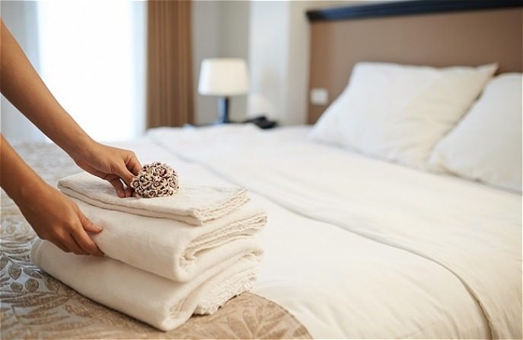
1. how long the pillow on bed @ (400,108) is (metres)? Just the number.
0.74
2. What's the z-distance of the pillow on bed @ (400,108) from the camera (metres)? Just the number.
3.04
